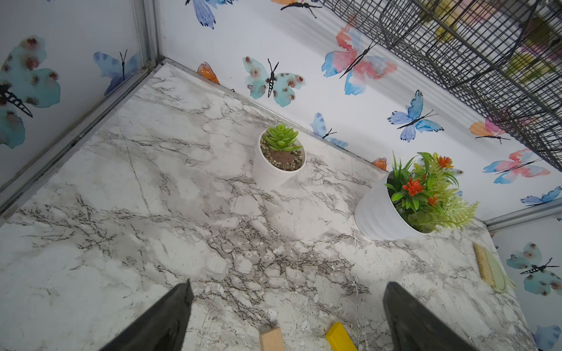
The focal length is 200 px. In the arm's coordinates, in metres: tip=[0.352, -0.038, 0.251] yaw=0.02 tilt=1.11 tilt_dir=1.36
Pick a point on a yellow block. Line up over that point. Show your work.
Yellow block: pixel (338, 338)
Where the gripper would land: (212, 310)
Gap right in the picture ≈ 0.196 m
Gap up in the picture ≈ -0.033 m
Picture right, in the arm's axes = (cos(yaw), sin(yaw)) = (cos(0.02), sin(0.02)) = (1.000, 0.020)
Picture up, in the arm's axes = (-sin(yaw), cos(yaw)) = (-0.020, 1.000)
Move = gap right · picture right + gap up · picture up = 0.196 · (1.000, 0.020) + (-0.033) · (-0.020, 1.000) = (0.197, -0.029) m
New position = tip + move = (0.352, -0.038) + (0.197, -0.029) = (0.549, -0.067) m
Distance to move = √(0.197² + (-0.029)²) = 0.199 m
Lined up already (within 0.02 m)? 0.199 ≥ 0.02, so no
